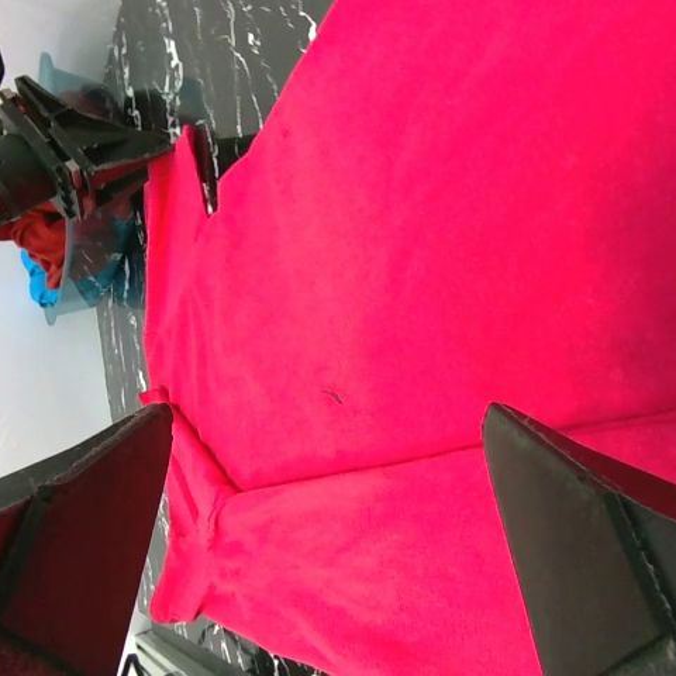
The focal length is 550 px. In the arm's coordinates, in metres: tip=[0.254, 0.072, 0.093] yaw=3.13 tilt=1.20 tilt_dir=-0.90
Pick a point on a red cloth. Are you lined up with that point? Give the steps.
Red cloth: pixel (510, 200)
Going straight down, the gripper lands at: (519, 391)
Offset right in the picture ≈ -0.003 m
Offset up in the picture ≈ 0.065 m
Picture right, in the arm's axes = (cos(yaw), sin(yaw)) = (cos(3.13), sin(3.13)) = (-1.000, 0.012)
Picture up, in the arm's axes = (-sin(yaw), cos(yaw)) = (-0.012, -1.000)
Move = offset right × picture right + offset up × picture up = -0.003 × (-1.000, 0.012) + 0.065 × (-0.012, -1.000) = (0.002, -0.065) m
New position = tip + move = (0.254, 0.072) + (0.002, -0.065) = (0.256, 0.007) m
Distance to move = √(0.002² + (-0.065)²) = 0.065 m
Lined up (within 0.02 m)? 0.065 ≥ 0.02, so no
